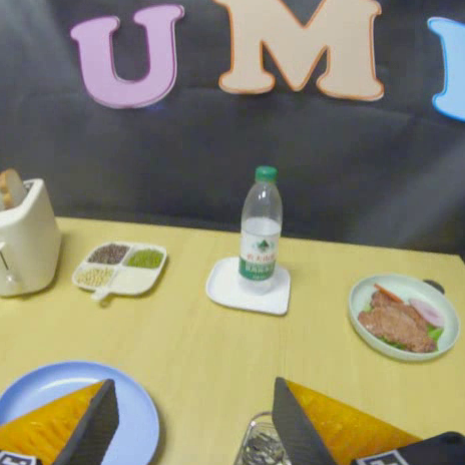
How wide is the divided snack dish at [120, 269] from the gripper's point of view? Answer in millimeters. Around 180 mm, I'd say.
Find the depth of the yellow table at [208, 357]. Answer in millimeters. 427 mm or so.
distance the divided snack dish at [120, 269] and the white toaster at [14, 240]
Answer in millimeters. ~205 mm
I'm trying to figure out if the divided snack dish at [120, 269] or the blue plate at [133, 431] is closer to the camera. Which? The blue plate is in front.
